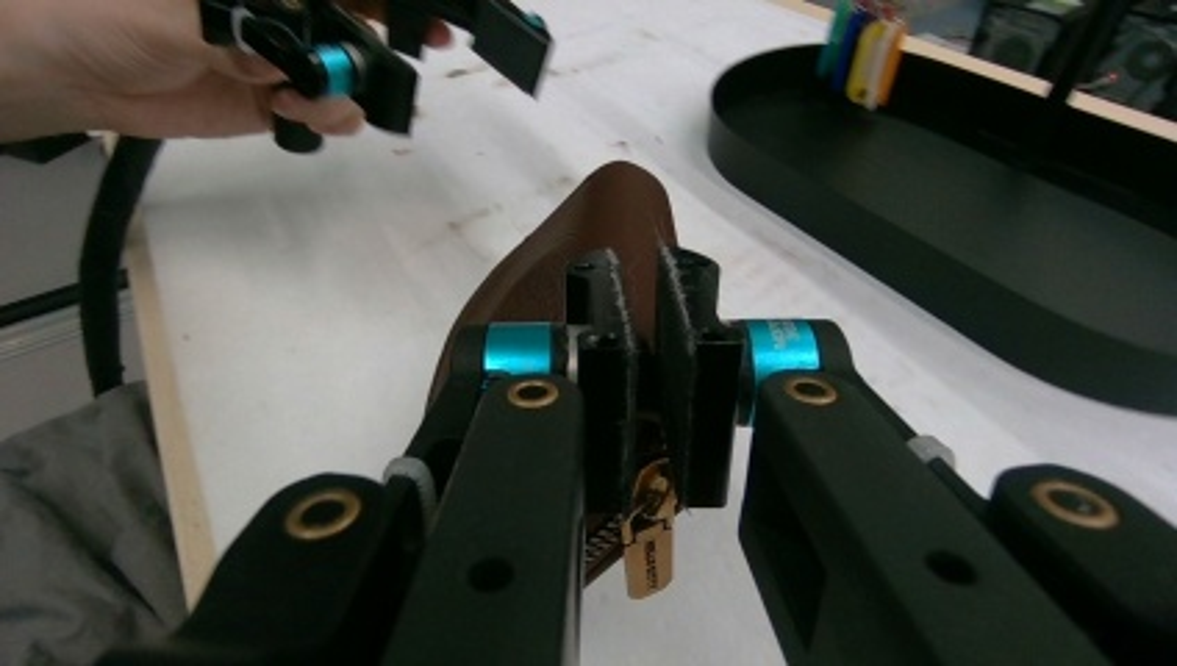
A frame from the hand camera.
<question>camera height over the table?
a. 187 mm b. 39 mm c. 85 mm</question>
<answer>a.</answer>
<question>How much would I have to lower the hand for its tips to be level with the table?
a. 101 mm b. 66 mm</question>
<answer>a.</answer>
